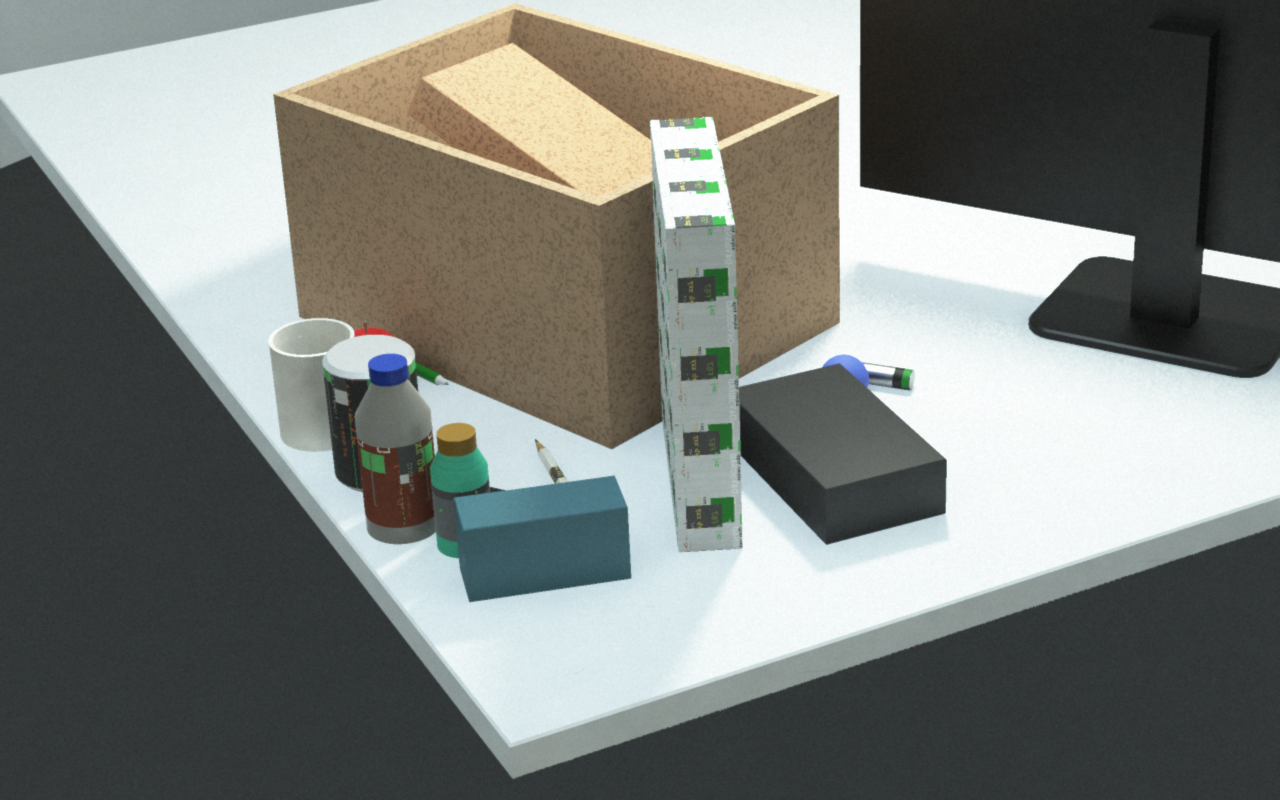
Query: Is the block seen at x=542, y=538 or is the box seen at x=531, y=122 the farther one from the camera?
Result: the box
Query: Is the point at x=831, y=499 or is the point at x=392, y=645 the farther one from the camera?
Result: the point at x=392, y=645
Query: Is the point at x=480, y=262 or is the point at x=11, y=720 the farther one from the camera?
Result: the point at x=11, y=720
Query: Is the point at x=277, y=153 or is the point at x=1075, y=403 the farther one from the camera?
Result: the point at x=277, y=153
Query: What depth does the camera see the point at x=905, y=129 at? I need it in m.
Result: 2.27 m
